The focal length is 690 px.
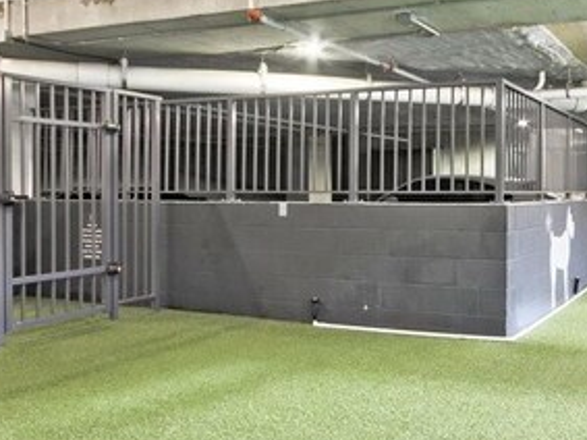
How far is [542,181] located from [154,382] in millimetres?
4046

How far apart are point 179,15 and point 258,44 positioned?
4.83 feet

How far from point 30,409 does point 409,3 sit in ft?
12.8

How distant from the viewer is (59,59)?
8579mm

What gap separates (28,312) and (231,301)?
1.90 metres

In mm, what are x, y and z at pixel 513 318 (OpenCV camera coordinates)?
(1761, 794, 5311)

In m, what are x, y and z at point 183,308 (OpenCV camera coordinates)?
(-1.01, 0.85, 7.12)

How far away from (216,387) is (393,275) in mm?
2059

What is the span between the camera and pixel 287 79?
837 cm

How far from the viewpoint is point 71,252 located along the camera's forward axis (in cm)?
784

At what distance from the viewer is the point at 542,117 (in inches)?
250

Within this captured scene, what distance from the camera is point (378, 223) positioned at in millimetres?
5849

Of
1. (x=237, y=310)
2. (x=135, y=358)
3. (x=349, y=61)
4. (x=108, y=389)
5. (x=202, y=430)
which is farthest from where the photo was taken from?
(x=349, y=61)

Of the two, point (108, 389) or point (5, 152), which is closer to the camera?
point (108, 389)

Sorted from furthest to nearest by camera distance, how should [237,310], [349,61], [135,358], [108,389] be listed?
[349,61] → [237,310] → [135,358] → [108,389]

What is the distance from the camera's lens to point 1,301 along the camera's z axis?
565 cm

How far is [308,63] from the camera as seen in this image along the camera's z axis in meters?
9.09

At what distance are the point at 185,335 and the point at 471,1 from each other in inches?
141

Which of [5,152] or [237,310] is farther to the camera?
[237,310]

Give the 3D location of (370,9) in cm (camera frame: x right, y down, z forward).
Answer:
(66, -181, 578)

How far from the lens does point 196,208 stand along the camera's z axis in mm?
7020

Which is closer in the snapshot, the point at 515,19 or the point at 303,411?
the point at 303,411

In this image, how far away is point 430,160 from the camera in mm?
10574
